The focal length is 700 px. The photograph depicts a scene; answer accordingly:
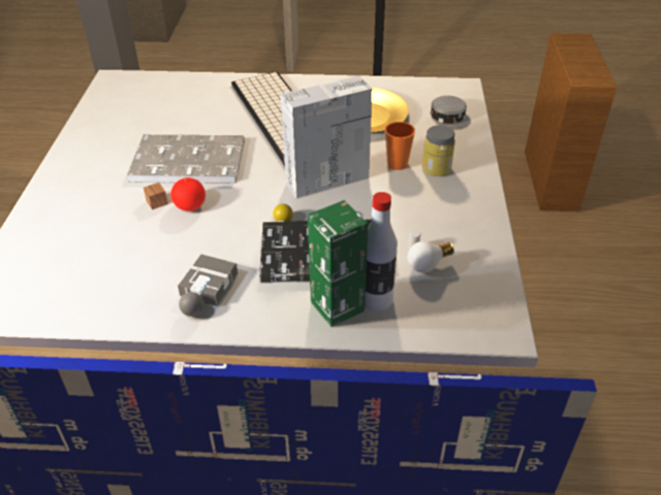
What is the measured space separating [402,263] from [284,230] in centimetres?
23.9

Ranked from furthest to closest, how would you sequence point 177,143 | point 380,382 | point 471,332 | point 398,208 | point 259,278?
point 177,143, point 398,208, point 259,278, point 471,332, point 380,382

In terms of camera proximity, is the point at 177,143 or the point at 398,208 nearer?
the point at 398,208

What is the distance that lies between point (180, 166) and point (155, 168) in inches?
2.10

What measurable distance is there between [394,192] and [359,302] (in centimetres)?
36.0

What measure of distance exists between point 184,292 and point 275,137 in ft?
1.677

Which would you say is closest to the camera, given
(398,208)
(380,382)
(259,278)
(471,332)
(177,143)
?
(380,382)

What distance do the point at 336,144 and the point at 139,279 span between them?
472 mm

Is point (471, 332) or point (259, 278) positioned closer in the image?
point (471, 332)

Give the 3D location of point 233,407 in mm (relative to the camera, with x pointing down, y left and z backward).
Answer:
(222, 133, -970)

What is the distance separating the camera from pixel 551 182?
2799 millimetres

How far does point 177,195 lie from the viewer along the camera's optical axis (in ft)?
4.616

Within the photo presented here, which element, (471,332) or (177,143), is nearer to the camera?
(471,332)

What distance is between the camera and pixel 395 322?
4.002ft

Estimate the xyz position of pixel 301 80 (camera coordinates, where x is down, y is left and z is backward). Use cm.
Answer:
(-43.9, 7.7, -184.8)

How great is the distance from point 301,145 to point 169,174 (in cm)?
31.2

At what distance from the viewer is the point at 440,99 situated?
1.707 metres

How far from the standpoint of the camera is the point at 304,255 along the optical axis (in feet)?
4.331

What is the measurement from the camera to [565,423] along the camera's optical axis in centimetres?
95.2

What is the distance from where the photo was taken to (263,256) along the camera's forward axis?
4.326 feet

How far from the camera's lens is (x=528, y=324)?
1.215 meters

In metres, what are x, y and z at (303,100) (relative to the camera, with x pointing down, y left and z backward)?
(-0.283, 0.053, -1.349)

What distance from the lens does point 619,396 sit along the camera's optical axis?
221.6 cm
